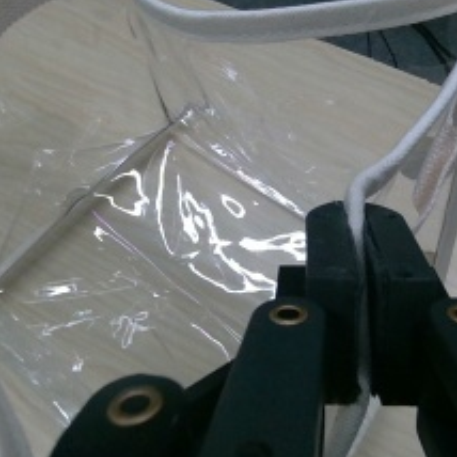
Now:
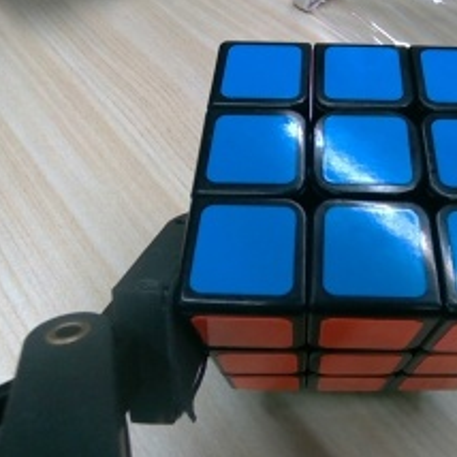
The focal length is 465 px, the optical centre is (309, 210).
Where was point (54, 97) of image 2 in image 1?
out of view
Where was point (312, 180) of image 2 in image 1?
out of view
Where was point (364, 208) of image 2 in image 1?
out of view
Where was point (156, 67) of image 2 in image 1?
out of view
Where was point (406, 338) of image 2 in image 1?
out of view
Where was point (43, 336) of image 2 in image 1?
on the gripper
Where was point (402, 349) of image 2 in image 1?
out of view
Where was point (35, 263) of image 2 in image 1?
out of view
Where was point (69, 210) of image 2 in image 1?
out of view
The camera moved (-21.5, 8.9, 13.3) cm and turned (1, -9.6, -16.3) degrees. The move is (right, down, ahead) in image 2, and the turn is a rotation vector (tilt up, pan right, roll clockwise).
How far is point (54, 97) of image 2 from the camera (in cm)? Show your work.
Match in image 1: out of view, so can't triangulate
Depth by eye: about 17.6 cm
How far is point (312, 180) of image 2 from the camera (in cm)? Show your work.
Match in image 1: out of view, so can't triangulate
Depth by eye: about 7.4 cm
